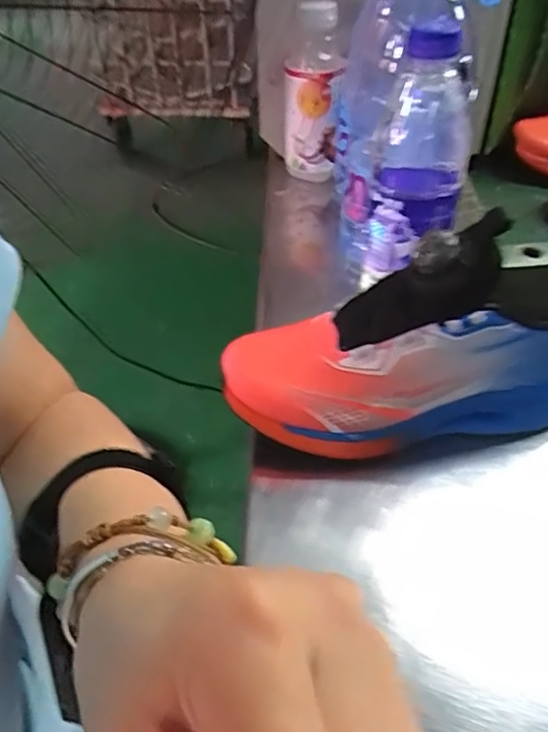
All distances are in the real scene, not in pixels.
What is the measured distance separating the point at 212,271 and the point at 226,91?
635 millimetres

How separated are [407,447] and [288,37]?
46.4 cm

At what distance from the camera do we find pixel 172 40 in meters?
2.092

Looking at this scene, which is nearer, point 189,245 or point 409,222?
point 409,222

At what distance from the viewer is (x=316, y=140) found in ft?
2.205

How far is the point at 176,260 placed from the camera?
2.054m

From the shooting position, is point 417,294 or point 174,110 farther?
point 174,110

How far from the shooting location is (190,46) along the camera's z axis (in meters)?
2.060

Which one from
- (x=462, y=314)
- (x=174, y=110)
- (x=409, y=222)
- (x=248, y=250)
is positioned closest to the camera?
(x=462, y=314)

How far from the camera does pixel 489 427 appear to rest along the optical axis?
417 millimetres

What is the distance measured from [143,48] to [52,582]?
7.690ft

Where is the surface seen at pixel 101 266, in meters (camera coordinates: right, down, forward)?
(-0.606, -0.346, 2.074)

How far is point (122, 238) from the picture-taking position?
82.27 inches

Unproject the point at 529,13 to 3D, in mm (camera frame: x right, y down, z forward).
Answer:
(271, -374, 649)

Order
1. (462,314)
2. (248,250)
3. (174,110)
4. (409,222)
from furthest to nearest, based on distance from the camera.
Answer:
(174,110) → (248,250) → (409,222) → (462,314)

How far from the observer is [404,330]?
0.381 meters

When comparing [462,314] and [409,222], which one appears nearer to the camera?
[462,314]

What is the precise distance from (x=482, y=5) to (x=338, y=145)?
0.725ft

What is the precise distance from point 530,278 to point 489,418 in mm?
99

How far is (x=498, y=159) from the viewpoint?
77.3 centimetres

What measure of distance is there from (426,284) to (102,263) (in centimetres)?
187.7

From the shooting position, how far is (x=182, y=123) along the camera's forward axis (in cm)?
222.9

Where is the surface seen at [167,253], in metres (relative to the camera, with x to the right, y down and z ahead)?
(-0.371, -0.391, 2.061)
